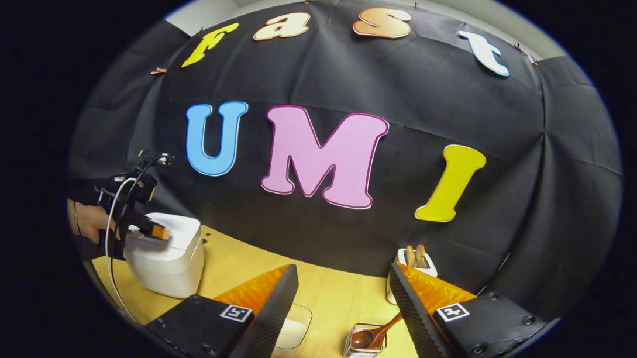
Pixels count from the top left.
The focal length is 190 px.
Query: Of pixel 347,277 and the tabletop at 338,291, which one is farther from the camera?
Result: That would be pixel 347,277.
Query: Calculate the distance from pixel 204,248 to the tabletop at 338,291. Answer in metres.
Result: About 0.579 metres apart.
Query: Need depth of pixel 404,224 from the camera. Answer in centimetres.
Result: About 53.4 centimetres from the camera.
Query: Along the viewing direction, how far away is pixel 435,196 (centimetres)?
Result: 48.2 centimetres.
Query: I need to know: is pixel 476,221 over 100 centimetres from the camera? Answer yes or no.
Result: No.
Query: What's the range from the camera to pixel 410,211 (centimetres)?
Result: Estimated at 51.6 centimetres.
